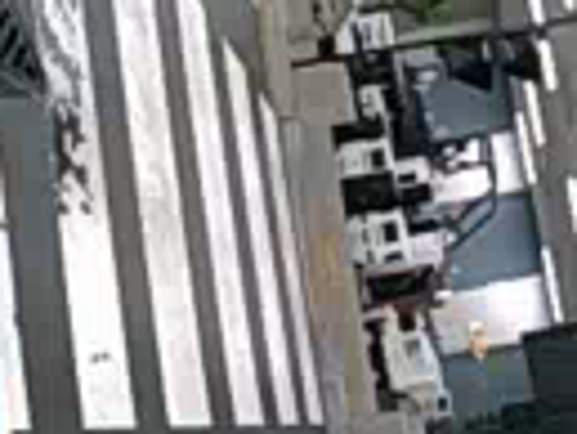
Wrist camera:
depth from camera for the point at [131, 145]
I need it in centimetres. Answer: 359.3
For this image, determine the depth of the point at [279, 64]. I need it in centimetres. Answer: 713.0
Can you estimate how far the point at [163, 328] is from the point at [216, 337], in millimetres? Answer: 757
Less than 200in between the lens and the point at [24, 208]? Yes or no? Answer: Yes
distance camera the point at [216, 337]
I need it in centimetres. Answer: 426.6
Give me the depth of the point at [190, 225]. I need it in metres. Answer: 4.166
